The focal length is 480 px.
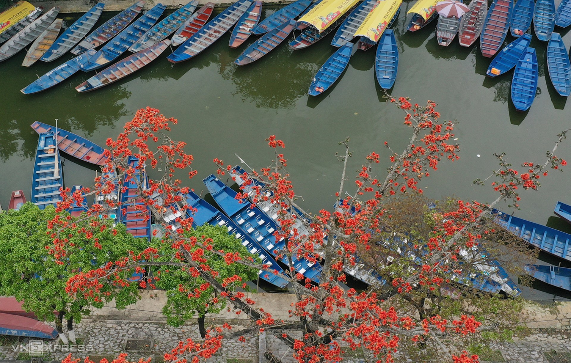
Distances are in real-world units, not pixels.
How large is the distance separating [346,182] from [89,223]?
1430cm

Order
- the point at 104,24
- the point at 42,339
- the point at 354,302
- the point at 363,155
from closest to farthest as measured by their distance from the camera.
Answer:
the point at 354,302
the point at 42,339
the point at 363,155
the point at 104,24

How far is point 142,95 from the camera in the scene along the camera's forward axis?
3128 cm

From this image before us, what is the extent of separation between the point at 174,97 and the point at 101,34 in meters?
7.40

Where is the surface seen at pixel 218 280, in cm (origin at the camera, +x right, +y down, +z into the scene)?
(-247, 364, 1775)

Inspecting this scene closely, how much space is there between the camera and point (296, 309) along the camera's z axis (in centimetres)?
1584

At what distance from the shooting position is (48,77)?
100 ft

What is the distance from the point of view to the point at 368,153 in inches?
1112

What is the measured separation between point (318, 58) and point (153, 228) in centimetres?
1655

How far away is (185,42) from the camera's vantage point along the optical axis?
32.6 metres

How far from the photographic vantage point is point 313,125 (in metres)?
29.7

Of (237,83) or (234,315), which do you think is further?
(237,83)

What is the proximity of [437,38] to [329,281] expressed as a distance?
2423cm

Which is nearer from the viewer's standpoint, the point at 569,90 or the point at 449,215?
the point at 449,215

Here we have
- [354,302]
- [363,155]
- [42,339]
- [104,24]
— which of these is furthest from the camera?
[104,24]

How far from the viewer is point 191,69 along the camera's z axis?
107 ft

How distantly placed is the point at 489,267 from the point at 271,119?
15101 mm

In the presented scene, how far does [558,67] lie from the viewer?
3084cm

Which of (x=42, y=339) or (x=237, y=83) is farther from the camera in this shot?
(x=237, y=83)

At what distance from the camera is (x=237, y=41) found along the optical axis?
3281cm

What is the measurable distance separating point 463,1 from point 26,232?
33.0 meters

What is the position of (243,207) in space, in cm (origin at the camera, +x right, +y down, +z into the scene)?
(-217, 135, 2473)

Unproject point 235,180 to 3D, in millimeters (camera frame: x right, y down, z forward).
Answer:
(-2532, -46, 24750)
